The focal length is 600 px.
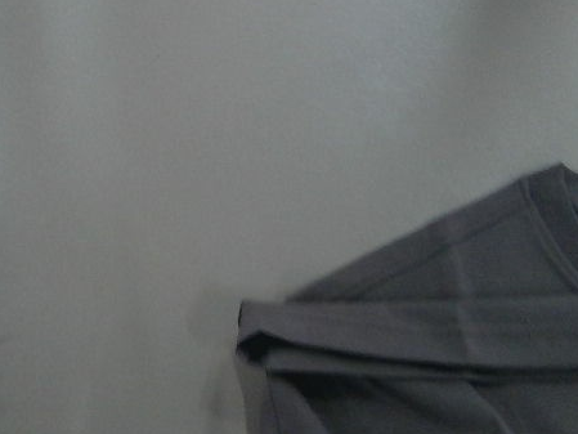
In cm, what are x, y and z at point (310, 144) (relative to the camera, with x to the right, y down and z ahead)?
(1.1, -3.8, 31.7)

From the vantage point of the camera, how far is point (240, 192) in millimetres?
304

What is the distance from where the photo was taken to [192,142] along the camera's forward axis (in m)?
0.314

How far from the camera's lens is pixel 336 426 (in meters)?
0.259

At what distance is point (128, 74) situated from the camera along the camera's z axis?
0.330 meters

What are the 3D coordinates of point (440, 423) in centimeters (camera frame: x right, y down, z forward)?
(6.6, 8.9, 26.2)

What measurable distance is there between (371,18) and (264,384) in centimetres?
21.7

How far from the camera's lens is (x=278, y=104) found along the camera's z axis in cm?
32.7

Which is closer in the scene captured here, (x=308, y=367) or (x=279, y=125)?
(x=308, y=367)

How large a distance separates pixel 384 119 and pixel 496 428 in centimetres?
16.1

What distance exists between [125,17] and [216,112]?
8.5 cm

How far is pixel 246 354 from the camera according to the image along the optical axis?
0.270 meters

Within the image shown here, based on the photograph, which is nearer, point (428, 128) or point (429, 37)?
point (428, 128)

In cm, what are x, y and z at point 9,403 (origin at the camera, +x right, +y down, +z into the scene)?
(-12.3, 8.3, 25.4)

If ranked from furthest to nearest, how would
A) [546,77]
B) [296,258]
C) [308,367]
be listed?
[546,77]
[296,258]
[308,367]

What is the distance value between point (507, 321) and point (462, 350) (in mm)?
26

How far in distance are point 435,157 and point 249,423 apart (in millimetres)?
163

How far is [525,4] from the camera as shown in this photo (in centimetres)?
36.4

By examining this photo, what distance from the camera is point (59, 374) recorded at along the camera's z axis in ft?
0.857

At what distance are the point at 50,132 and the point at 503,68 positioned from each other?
0.818ft

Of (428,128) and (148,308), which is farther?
(428,128)

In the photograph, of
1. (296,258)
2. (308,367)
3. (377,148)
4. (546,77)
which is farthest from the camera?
(546,77)

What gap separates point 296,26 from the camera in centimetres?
34.9
